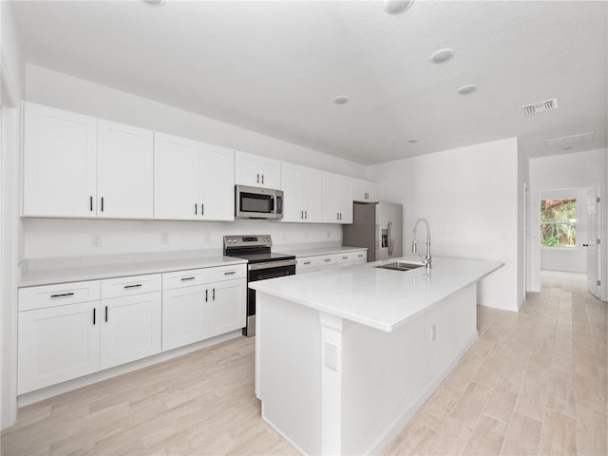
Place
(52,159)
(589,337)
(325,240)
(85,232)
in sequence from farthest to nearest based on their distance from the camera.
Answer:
(325,240) → (589,337) → (85,232) → (52,159)

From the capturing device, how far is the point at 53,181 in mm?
2193

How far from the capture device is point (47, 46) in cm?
212

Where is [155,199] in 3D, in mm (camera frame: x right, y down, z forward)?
(-1470, -286, 2748)

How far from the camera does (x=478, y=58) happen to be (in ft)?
7.14

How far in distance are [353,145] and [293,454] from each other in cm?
414

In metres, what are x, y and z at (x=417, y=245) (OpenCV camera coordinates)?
(2.16, 0.34, 5.30)

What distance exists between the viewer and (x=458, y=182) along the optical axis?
477 cm

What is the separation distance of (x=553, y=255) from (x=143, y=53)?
10.6 m

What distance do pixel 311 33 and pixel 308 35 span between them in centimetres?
3

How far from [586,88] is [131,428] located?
465 cm

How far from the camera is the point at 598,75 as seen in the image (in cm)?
239

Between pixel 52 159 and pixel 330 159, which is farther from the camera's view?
pixel 330 159

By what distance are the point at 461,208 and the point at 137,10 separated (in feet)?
16.0

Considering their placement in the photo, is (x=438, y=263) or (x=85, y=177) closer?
(x=85, y=177)

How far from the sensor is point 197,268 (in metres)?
2.78

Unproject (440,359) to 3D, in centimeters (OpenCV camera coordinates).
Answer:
(112, 109, 229)

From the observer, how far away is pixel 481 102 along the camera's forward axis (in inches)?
116

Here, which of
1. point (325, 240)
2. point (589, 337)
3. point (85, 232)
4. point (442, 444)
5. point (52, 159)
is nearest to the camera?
point (442, 444)

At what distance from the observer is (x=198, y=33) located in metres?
1.94

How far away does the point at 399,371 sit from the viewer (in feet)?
5.80

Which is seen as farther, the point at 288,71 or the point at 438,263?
the point at 438,263

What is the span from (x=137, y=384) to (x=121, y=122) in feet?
8.18
